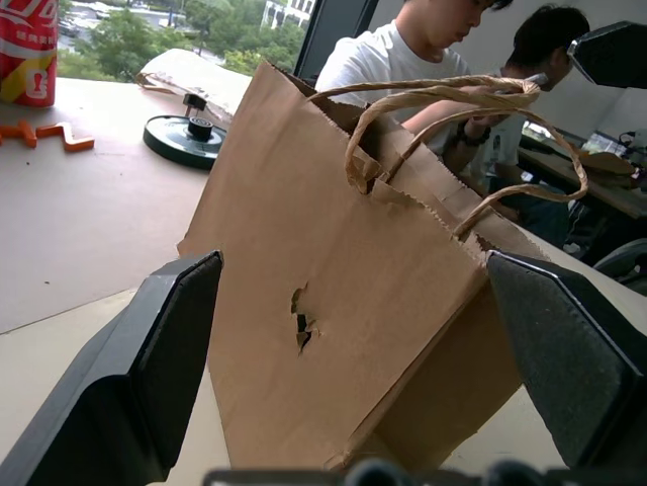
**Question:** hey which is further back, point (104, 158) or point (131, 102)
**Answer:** Point (131, 102).

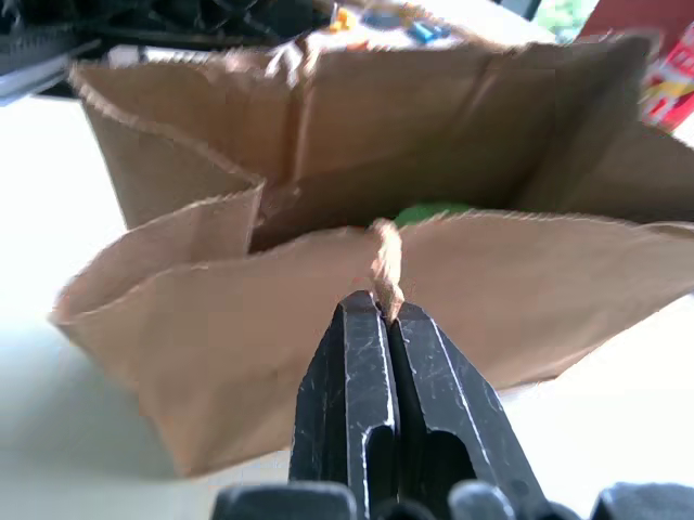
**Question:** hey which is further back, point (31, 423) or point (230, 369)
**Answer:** Point (31, 423).

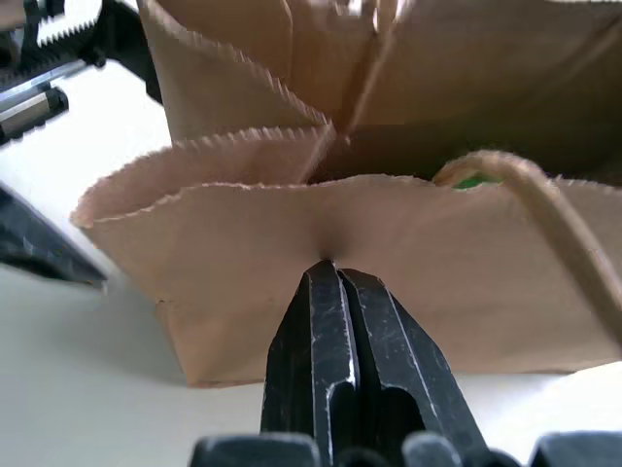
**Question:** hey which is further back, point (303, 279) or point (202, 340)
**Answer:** Point (202, 340).

